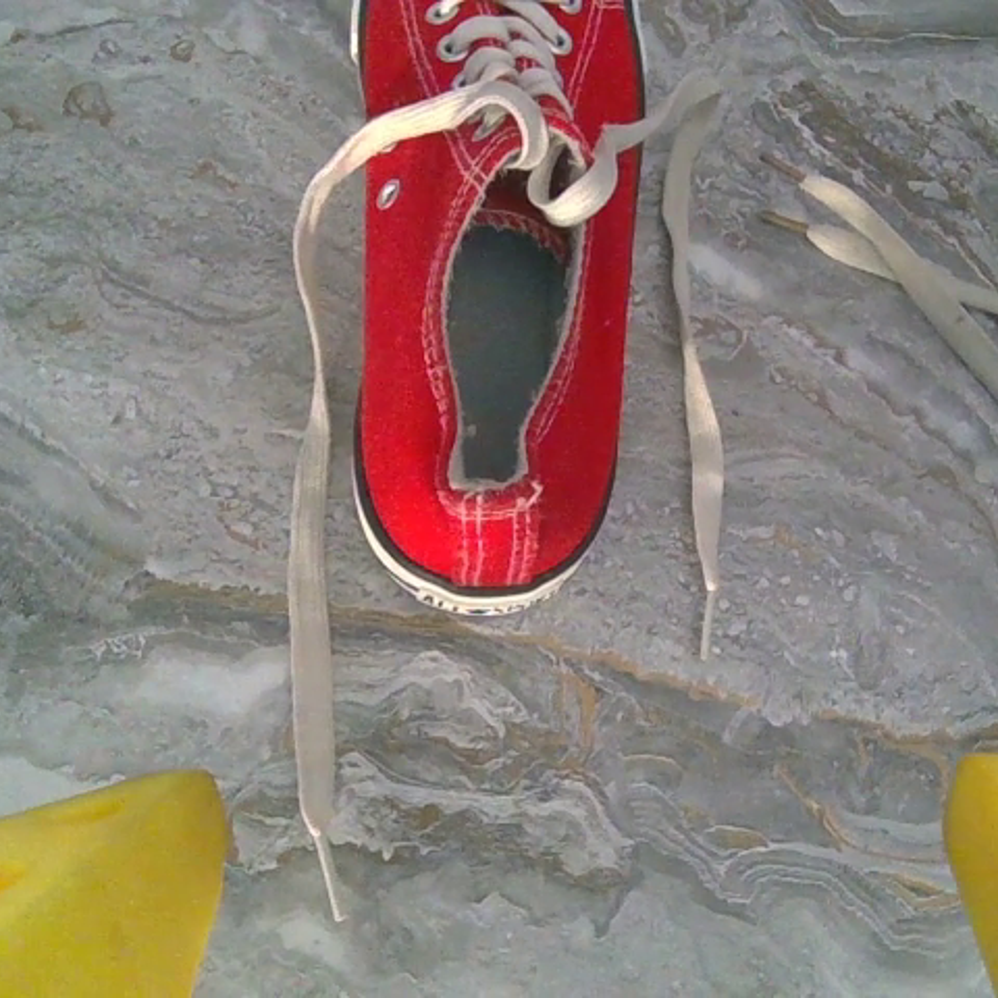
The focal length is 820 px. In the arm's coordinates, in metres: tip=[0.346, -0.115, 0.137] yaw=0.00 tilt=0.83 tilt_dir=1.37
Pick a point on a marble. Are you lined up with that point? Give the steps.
Marble: pixel (587, 809)
Going straight down, the gripper lands at: (473, 808)
Gap right in the image ≈ 0.029 m
Gap up in the image ≈ 0.000 m
Image right, in the arm's axes = (cos(yaw), sin(yaw)) = (cos(0.00), sin(0.00)) = (1.000, 0.000)
Image up, in the arm's axes = (-sin(yaw), cos(yaw)) = (0.000, 1.000)
Move = gap right × image right + gap up × image up = 0.029 × (1.000, 0.000) + 0.000 × (0.000, 1.000) = (0.029, 0.000) m
Goal = tip + move = (0.346, -0.115) + (0.029, 0.000) = (0.375, -0.115) m
Distance to move = √(0.029² + 0.000²) = 0.029 m
Lined up (within 0.02 m)? 0.029 ≥ 0.02, so no
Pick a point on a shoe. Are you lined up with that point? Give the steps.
Shoe: pixel (504, 129)
Going straight down, the gripper lands at: (473, 808)
Gap right in the image ≈ -0.007 m, ignoring height (the point only appears right of the landing spot because of the viewpoint)
Gap up in the image ≈ 0.146 m
Image right, in the arm's axes = (cos(yaw), sin(yaw)) = (cos(0.00), sin(0.00)) = (1.000, 0.000)
Image up, in the arm's axes = (-sin(yaw), cos(yaw)) = (0.000, 1.000)
Move = gap right × image right + gap up × image up = -0.007 × (1.000, 0.000) + 0.146 × (0.000, 1.000) = (-0.007, 0.146) m
Goal = tip + move = (0.346, -0.115) + (-0.007, 0.146) = (0.339, 0.031) m
Distance to move = √((-0.007)² + 0.146²) = 0.146 m
Lined up (within 0.02 m)? 0.146 ≥ 0.02, so no
